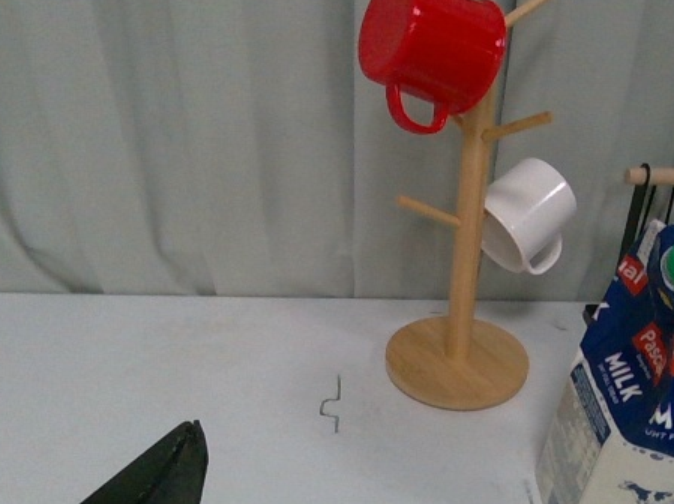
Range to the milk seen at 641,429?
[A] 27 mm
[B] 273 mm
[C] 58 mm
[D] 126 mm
[B] 273 mm
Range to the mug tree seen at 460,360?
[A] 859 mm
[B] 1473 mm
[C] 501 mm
[C] 501 mm
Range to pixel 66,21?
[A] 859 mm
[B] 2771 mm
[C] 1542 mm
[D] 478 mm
[D] 478 mm
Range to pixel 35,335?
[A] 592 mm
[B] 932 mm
[A] 592 mm
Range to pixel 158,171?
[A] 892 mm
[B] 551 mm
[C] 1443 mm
[B] 551 mm
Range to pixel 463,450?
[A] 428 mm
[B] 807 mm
[A] 428 mm
